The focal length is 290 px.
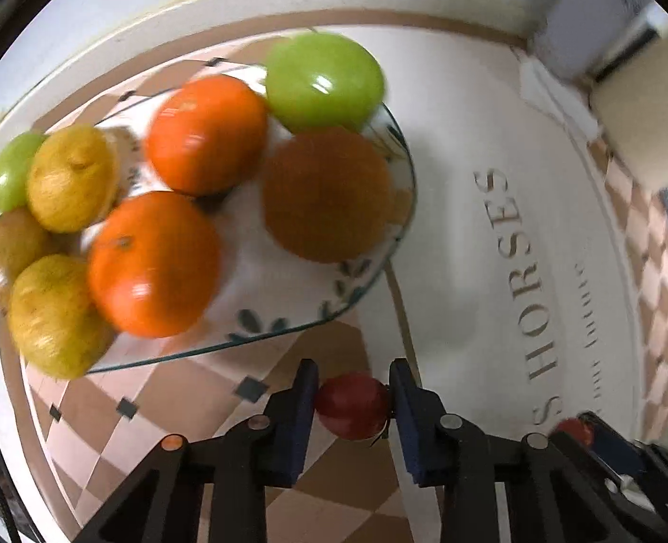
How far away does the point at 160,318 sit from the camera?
0.316 ft

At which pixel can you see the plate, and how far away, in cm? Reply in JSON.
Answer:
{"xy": [302, 319], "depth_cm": 11.8}

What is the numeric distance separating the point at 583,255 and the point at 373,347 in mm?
185

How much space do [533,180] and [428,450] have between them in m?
0.204

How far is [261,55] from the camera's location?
0.183m

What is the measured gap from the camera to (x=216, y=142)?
0.356ft

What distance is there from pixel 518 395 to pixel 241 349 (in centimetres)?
16.6

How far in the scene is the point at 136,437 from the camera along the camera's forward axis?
0.124m

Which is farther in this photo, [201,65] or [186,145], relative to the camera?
[201,65]

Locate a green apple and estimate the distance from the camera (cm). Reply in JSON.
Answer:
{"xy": [324, 81], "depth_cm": 10.6}

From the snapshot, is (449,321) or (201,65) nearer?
(449,321)

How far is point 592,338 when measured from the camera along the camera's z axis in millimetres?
155

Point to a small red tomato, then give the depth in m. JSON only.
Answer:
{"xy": [353, 406], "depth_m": 0.102}

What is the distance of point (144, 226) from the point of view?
9.2cm

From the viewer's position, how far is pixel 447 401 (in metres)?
0.141

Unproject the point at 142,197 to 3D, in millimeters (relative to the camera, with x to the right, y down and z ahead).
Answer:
(-79, -31, 99)

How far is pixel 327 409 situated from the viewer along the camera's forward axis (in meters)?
0.105

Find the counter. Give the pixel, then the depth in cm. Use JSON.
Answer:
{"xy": [469, 234], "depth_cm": 16.1}

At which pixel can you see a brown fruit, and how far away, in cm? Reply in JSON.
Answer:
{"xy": [326, 196], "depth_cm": 9.7}

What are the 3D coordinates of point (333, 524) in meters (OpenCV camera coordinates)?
(-0.003, 0.145, 0.122)

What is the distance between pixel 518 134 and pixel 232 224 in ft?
0.733

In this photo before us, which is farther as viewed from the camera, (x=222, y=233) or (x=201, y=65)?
(x=201, y=65)
